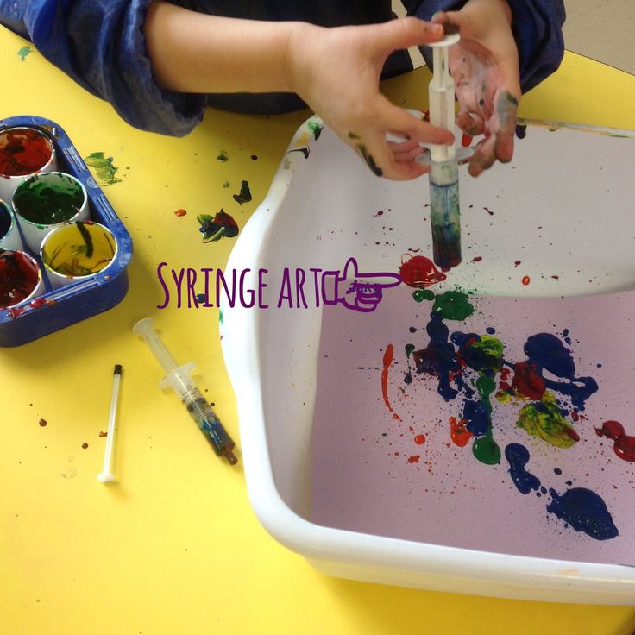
[request] Check whether the distance from the camera to the paint cup near (x=48, y=204) is below 0.6 metres. Return a boolean.
[reply] false
[request] What distance is the spot at (x=51, y=356) from the camera at? A rough figure will do. Use a full sentence.
[reply] The range from the camera to the spot at (x=51, y=356) is 0.75 metres.
[request] I'd like the distance from the camera to the spot at (x=484, y=369). A rough figure will do. Use a full sentence.
[reply] The distance between the lens and the spot at (x=484, y=369) is 0.81 metres.
